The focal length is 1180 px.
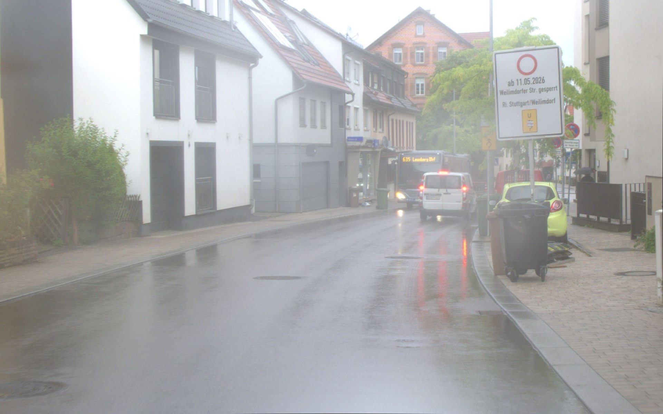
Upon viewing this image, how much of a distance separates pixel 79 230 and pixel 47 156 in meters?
1.94

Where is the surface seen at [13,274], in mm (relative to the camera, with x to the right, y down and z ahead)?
(-5308, 1196, 19871)

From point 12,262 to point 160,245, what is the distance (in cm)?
689

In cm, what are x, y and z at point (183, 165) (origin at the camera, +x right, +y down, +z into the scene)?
(-432, -110, 3510)

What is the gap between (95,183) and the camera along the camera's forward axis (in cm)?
2722

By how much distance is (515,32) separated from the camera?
1194 inches

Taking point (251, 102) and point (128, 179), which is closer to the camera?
point (128, 179)

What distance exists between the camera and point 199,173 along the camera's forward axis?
117 ft

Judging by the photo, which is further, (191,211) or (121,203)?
(191,211)

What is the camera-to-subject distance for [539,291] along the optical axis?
16.5 m

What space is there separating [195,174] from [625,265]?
1749cm

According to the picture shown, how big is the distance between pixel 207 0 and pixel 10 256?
19.0 m

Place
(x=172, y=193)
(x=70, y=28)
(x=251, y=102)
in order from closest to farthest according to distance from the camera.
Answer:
1. (x=70, y=28)
2. (x=172, y=193)
3. (x=251, y=102)

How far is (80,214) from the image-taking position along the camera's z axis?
27.5 metres

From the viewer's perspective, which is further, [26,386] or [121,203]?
[121,203]

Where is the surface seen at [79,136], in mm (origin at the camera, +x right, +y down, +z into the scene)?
(-5858, -1557, 27790)

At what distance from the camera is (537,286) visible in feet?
56.4

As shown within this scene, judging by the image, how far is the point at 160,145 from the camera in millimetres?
32118

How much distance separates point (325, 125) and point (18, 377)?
46094 mm

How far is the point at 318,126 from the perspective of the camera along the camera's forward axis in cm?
5317

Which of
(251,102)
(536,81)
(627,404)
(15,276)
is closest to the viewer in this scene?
(627,404)

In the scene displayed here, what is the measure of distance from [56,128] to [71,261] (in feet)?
18.9

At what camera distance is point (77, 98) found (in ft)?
105
